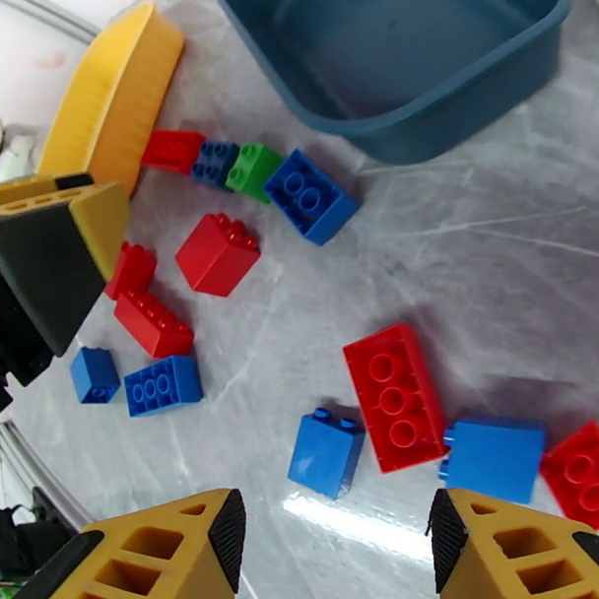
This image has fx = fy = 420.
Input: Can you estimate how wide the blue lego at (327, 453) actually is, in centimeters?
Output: ~3.4 cm
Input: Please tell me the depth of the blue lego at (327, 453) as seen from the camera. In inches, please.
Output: ~8.0 in
